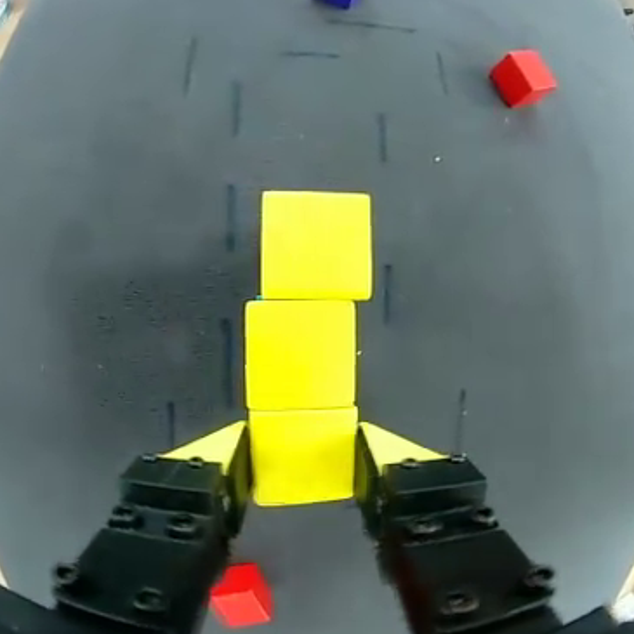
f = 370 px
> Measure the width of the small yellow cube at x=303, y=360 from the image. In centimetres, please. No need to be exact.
3 centimetres
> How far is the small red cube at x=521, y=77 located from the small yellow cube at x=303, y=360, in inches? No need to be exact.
9 inches
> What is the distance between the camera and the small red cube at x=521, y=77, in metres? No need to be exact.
0.17 metres
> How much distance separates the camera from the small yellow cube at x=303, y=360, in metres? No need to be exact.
0.10 metres
